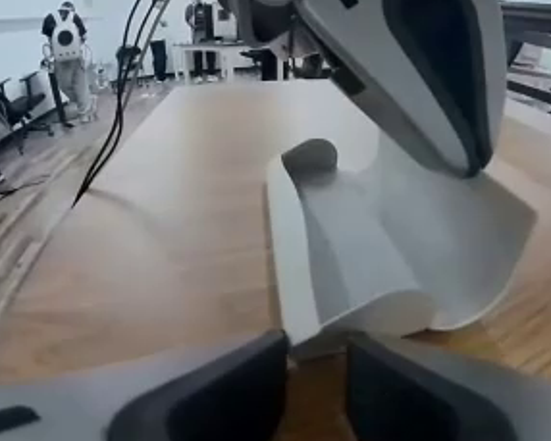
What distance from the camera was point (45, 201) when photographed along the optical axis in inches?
68.64

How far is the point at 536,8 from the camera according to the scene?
491 mm

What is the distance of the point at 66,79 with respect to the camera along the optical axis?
2.83 metres

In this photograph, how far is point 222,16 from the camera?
2830 mm

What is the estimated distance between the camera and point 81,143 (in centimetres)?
258.9
